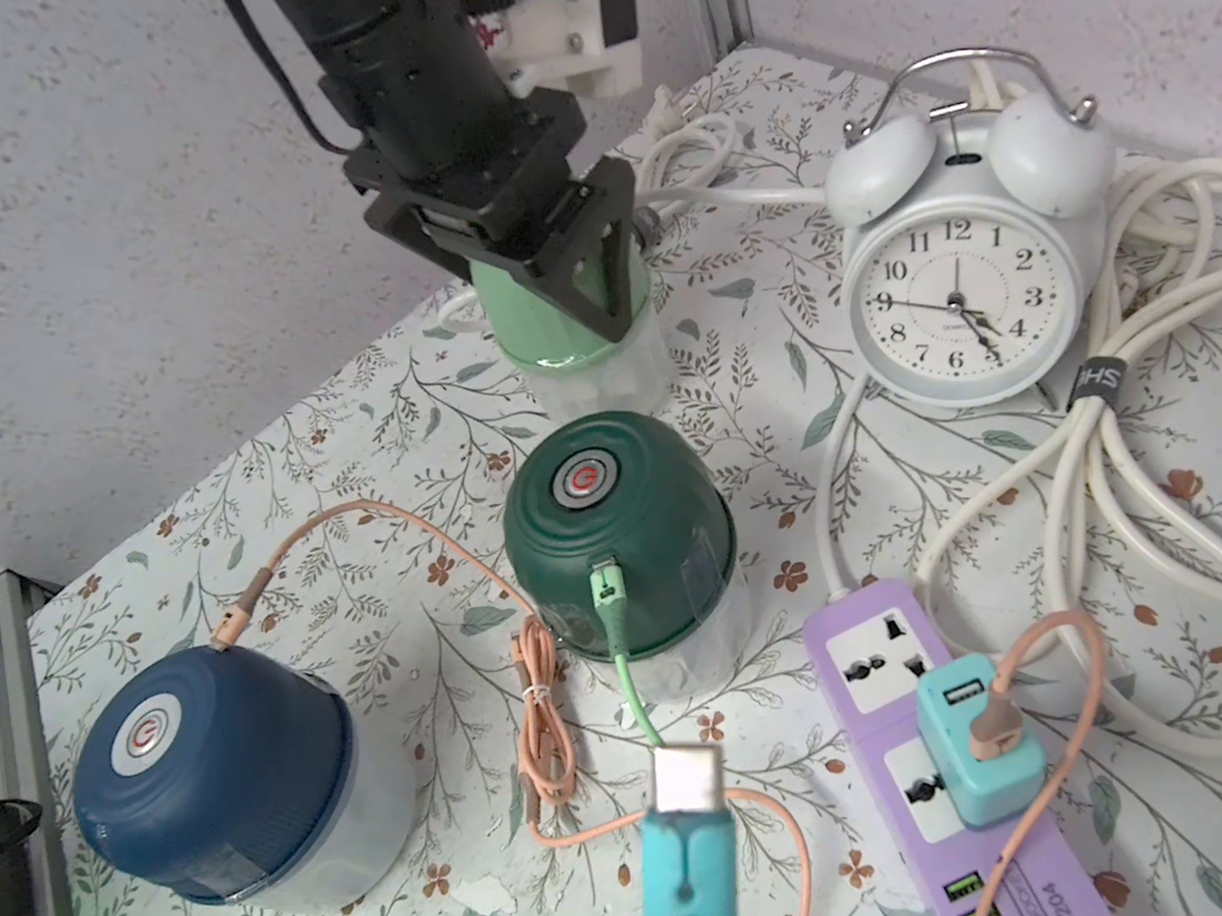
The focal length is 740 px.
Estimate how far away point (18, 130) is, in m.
0.451
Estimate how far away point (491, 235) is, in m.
0.305
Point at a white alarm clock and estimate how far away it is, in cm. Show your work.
Pixel: (962, 193)
Opposite edges: (829, 210), (1104, 243)
Apparent size = sqrt((1104 - 829)^2 + (243 - 210)^2) = 277 px
True size: about 11.5 cm
Distance from the camera = focal length * true size / apparent size = 740 * 11.5 / 277 = 30.7 cm
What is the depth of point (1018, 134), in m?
0.276
